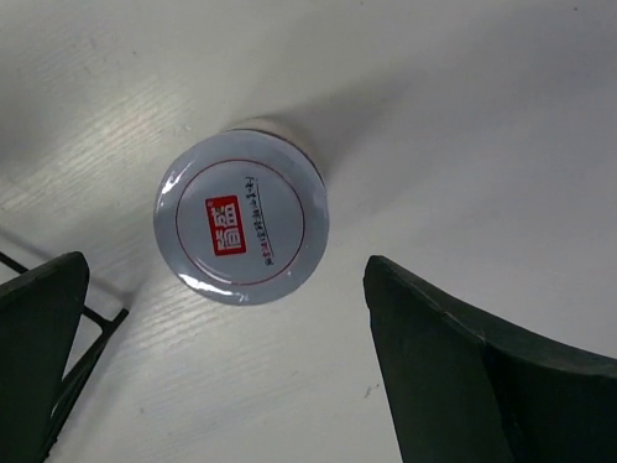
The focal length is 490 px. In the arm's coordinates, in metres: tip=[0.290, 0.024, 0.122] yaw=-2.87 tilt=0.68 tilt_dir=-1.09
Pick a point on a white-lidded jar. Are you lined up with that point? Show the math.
White-lidded jar: at (242, 216)
Going straight down, the gripper lands at: (235, 247)
Offset right in the image ≈ 0.002 m
Offset up in the image ≈ 0.011 m
Image right, in the arm's axes = (cos(yaw), sin(yaw)) = (cos(-2.87), sin(-2.87)) = (-0.963, -0.268)
Image up, in the arm's axes = (-sin(yaw), cos(yaw)) = (0.268, -0.963)
Move = offset right · image right + offset up · image up = 0.002 · (-0.963, -0.268) + 0.011 · (0.268, -0.963) = (0.001, -0.011) m
New position = tip + move = (0.290, 0.024) + (0.001, -0.011) = (0.291, 0.013) m
Length of the move = √(0.001² + (-0.011)²) = 0.011 m
Lined up (within 0.02 m)? 0.011 < 0.02, so yes
